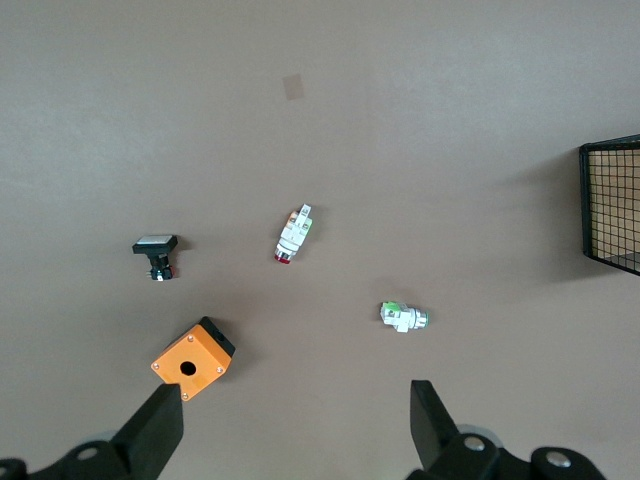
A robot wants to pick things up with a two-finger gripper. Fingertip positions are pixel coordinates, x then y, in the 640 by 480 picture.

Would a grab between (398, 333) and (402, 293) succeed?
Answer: Yes

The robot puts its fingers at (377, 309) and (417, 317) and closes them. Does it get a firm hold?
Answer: No

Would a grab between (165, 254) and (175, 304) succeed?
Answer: No

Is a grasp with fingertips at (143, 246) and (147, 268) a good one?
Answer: No

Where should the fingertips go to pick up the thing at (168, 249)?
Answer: [[158, 227], [161, 285]]

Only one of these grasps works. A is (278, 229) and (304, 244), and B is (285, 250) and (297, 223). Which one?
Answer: A

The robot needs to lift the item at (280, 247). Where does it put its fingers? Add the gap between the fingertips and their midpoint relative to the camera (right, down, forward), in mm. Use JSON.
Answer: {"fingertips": [[278, 223], [310, 240]], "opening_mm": 50, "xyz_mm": [-39, -17, 534]}

